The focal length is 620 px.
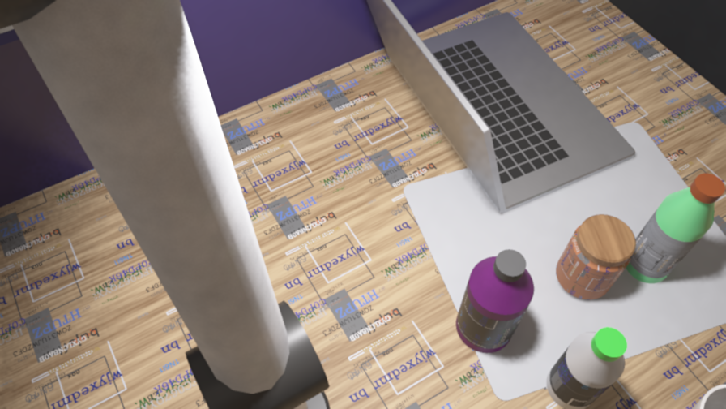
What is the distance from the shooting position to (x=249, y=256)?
37.9 cm

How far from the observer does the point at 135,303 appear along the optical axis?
0.766 m

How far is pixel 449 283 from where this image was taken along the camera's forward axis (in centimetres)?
77.9

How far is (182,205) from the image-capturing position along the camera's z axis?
0.310m

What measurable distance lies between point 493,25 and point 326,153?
372 mm

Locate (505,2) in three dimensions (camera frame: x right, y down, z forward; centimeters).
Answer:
(24.7, -35.1, 107.9)

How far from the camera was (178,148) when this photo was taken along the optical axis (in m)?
0.286

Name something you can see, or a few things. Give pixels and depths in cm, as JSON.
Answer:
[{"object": "bottle", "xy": [587, 368], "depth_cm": 61.2}, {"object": "jar", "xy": [595, 256], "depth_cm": 68.9}, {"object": "laptop", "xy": [510, 99], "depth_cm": 93.4}]

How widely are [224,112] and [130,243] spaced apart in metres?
0.243

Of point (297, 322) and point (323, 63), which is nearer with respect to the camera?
point (297, 322)

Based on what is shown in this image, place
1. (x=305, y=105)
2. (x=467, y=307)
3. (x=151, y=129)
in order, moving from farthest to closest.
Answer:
(x=305, y=105) > (x=467, y=307) > (x=151, y=129)

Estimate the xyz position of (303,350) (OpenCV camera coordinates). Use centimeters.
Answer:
(-4.8, 11.8, 50.0)

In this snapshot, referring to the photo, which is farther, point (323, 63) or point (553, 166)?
point (323, 63)

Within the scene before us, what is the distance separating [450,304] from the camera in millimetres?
765

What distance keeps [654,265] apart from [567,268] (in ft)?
0.347

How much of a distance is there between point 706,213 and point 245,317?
51.7 cm

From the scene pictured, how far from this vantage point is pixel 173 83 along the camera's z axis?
26.4 cm

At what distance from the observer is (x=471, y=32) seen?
1.017 metres
